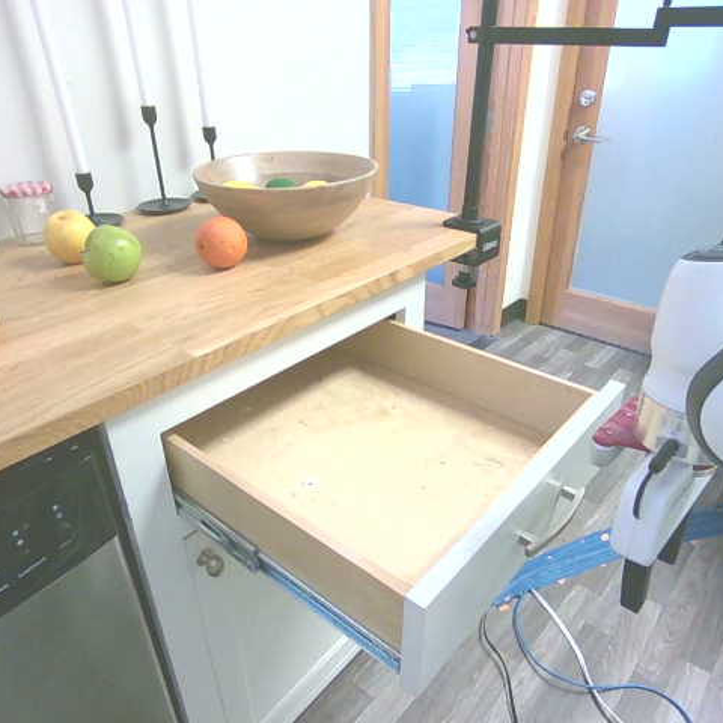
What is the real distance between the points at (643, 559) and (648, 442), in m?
0.099
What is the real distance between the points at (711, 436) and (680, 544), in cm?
27.0
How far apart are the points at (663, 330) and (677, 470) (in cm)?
11.8
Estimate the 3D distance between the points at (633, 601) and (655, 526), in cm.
13.6
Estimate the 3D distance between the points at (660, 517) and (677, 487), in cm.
2.9
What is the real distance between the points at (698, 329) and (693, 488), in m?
0.164
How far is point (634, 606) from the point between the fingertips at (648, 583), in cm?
4.9
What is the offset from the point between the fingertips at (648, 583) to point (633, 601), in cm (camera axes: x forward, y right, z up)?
-3.9, -3.4, -0.3
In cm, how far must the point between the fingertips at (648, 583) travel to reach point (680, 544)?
5.2
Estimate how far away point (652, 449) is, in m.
0.511
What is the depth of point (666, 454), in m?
0.484
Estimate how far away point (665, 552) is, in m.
0.622
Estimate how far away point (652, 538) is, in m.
0.474
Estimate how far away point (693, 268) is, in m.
0.453
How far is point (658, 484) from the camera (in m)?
0.476
